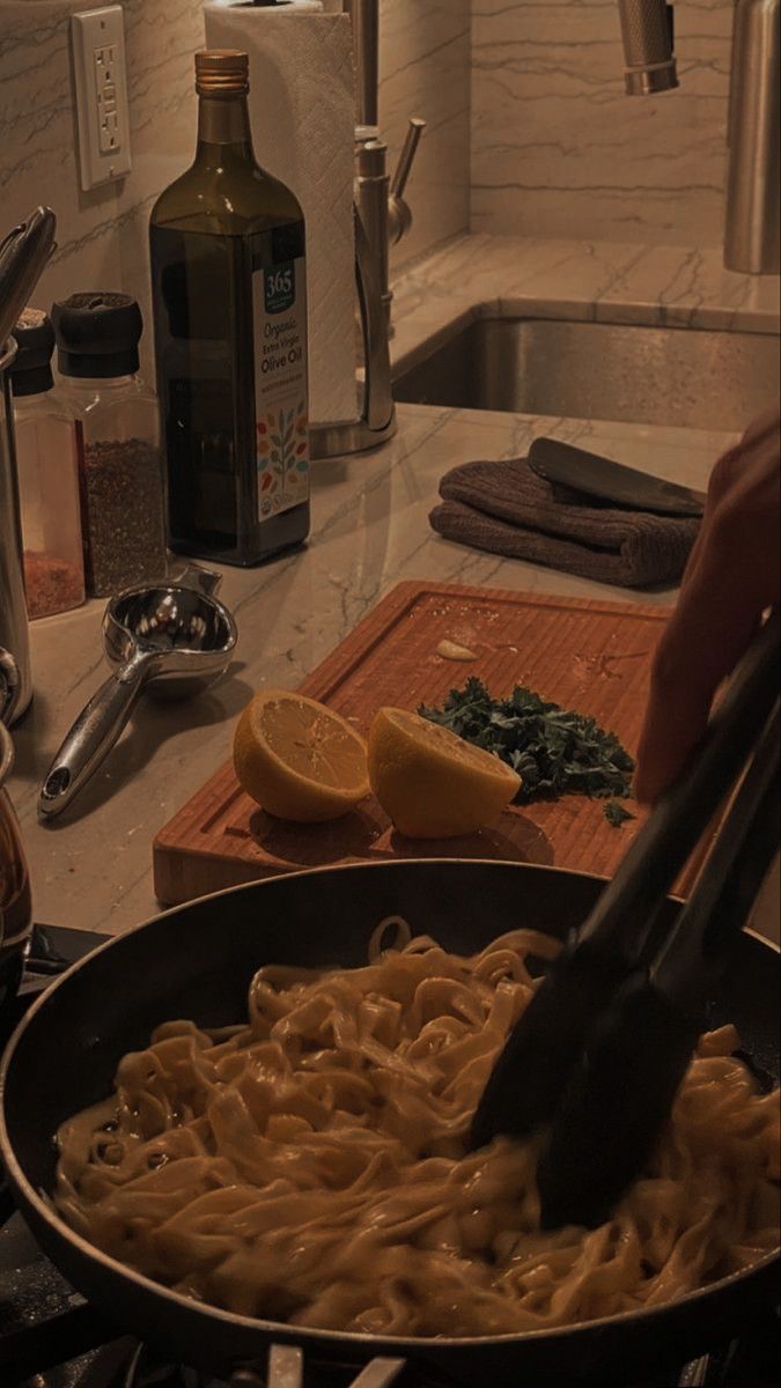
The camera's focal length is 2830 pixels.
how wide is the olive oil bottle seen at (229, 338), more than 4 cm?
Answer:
Yes.
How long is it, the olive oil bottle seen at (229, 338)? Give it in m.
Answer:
0.281 m.
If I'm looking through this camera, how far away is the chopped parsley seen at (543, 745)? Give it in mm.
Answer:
1344 mm.
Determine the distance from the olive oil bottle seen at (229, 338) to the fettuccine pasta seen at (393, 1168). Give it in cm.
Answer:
63.1 cm.
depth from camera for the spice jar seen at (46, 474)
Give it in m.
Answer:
1.505 m.
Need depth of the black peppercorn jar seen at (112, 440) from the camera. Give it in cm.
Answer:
152.5 cm.
